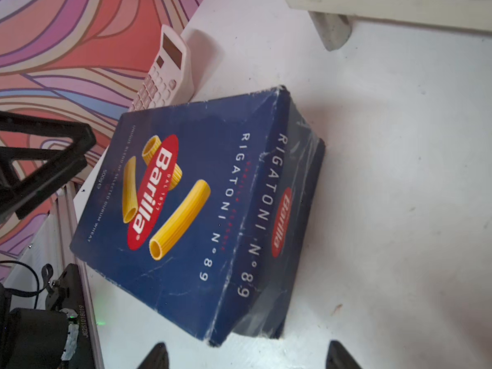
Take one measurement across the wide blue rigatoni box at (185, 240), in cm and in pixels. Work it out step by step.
True size: about 13.9 cm
Edges: (167, 319), (219, 98)
Size in the image = sqrt((219 - 167)^2 + (319 - 98)^2) = 227 px
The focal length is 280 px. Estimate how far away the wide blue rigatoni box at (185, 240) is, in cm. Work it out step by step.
Distance from the camera = focal length * true size / size in the image = 280 * 13.9 / 227 = 17.1 cm
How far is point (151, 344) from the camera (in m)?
0.26
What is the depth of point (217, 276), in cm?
14.9
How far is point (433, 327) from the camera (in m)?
0.14
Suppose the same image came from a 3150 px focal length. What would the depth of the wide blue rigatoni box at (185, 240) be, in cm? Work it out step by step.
Distance from the camera = focal length * true size / size in the image = 3150 * 13.9 / 227 = 192.9 cm
